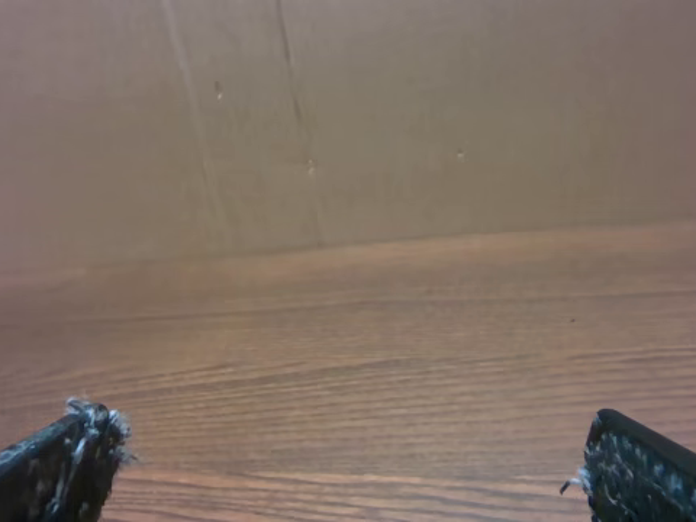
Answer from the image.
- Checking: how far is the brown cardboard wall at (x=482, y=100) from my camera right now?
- Approximately 54.7 centimetres
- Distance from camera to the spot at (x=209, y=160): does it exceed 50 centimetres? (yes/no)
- Yes
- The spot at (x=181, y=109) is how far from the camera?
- Approximately 61.5 centimetres
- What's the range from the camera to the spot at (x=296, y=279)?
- Approximately 58.3 centimetres
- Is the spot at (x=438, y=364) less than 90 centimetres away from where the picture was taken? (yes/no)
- Yes
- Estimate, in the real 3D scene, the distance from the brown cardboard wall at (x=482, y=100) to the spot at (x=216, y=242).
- Approximately 41.2 centimetres
